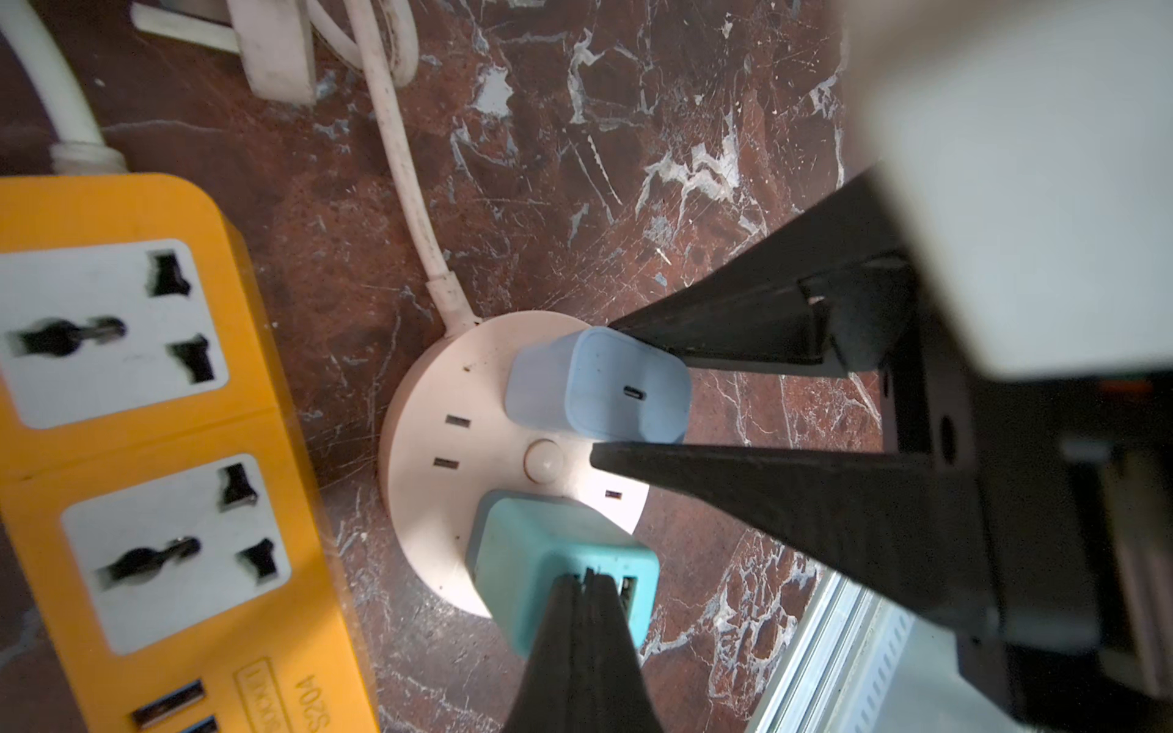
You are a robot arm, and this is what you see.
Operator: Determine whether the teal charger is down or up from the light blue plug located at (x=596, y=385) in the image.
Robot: down
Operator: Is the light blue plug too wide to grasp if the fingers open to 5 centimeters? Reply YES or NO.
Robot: NO
